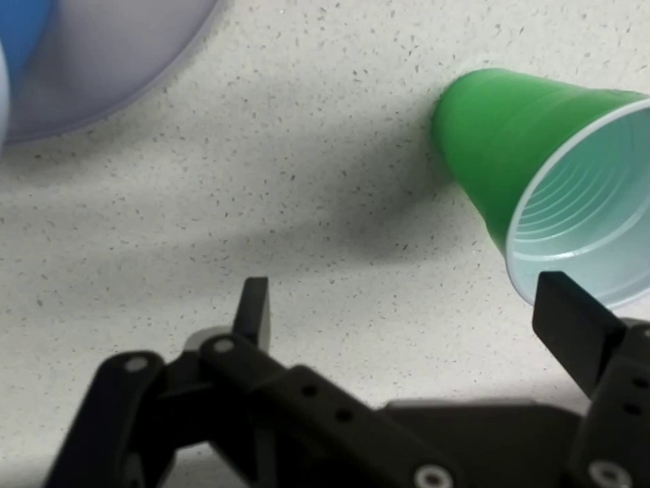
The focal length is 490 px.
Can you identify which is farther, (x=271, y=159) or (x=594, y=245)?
(x=271, y=159)

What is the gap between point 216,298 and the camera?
0.313m

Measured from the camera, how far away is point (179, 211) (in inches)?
10.86

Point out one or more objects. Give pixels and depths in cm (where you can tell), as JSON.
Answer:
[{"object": "green cup", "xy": [495, 142], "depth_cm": 20.6}, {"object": "blue cup", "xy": [24, 30]}]

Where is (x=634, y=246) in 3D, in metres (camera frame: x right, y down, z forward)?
(0.139, 0.001, 0.226)

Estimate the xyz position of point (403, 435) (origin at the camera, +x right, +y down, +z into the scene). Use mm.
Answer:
(12, 30, 77)

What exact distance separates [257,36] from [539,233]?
0.544ft

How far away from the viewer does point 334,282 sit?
0.326m

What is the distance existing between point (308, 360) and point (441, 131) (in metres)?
0.188

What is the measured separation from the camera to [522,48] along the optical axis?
10.51 inches

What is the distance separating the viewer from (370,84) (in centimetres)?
26.0

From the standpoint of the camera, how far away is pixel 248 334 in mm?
121

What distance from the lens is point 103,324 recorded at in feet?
1.004

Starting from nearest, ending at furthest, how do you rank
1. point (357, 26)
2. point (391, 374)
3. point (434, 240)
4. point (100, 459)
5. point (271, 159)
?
point (100, 459), point (357, 26), point (271, 159), point (434, 240), point (391, 374)

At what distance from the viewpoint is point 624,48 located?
0.917 feet

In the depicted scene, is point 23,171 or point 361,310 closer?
point 23,171

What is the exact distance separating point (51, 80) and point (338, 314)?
21.8 centimetres

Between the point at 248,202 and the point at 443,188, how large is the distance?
0.389ft
